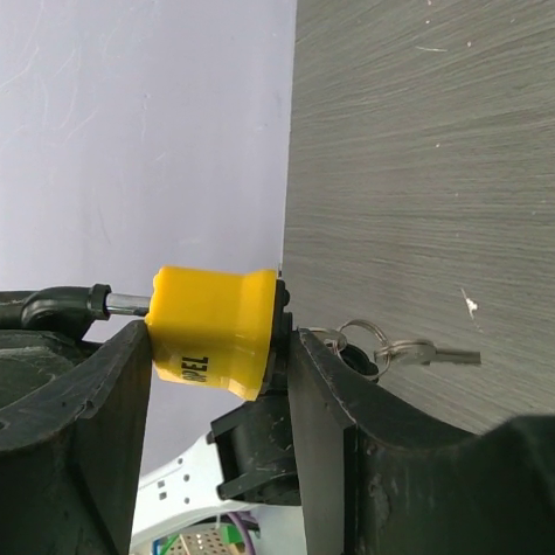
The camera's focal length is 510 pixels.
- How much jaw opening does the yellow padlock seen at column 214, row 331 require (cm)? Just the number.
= 3
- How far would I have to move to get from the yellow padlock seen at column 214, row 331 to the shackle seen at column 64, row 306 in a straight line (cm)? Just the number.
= 5
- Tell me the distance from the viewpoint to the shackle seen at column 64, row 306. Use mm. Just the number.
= 152
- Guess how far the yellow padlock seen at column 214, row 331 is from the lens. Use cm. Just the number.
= 13
